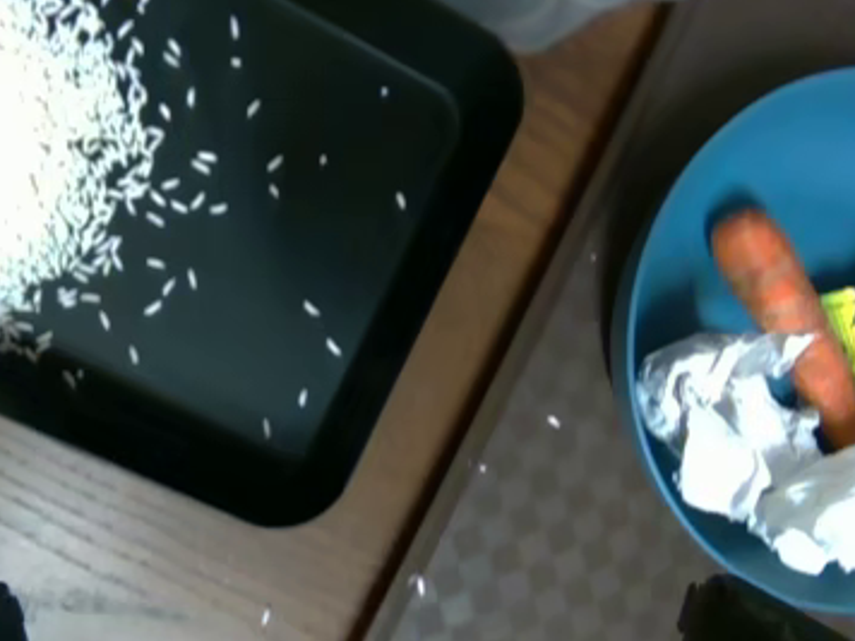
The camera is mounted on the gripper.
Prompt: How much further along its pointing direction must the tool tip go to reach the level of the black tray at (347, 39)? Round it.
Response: 10 inches

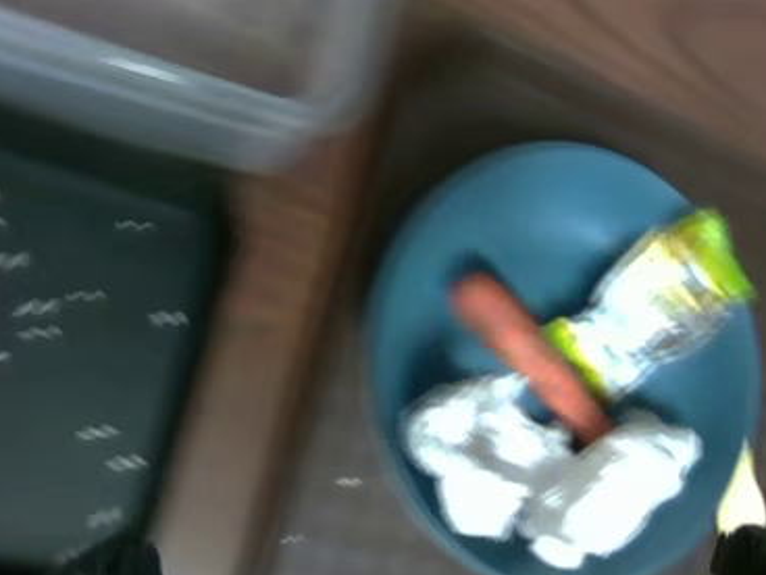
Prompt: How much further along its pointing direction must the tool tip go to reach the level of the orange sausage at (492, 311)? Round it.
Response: 8 inches

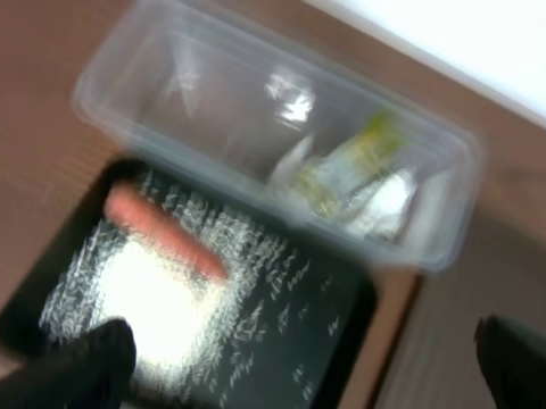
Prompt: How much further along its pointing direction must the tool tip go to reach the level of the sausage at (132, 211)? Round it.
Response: 9 inches

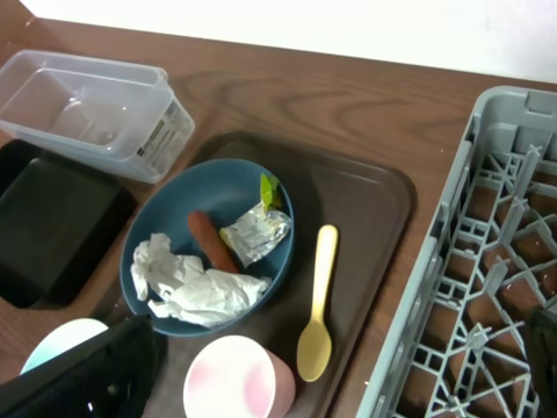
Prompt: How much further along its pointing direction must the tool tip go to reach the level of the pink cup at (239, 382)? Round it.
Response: 5 inches

